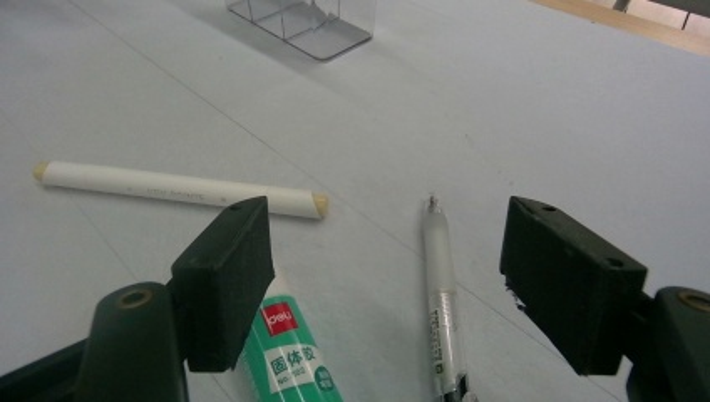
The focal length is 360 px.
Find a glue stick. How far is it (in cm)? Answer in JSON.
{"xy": [288, 355], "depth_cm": 11.2}
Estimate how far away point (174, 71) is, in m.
0.253
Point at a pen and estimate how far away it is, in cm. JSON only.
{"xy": [441, 293], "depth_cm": 14.4}
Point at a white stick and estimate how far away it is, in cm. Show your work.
Pixel: (180, 191)
Edges: (34, 170), (328, 207)
Apparent size = √((328 - 34)² + (207 - 170)²) = 296 px
Actual size ≈ 14.8 cm
Depth = focal length · actual size / apparent size = 360 · 14.8 / 296 = 18.0 cm
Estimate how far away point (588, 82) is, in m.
0.257
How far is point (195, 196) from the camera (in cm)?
17.3
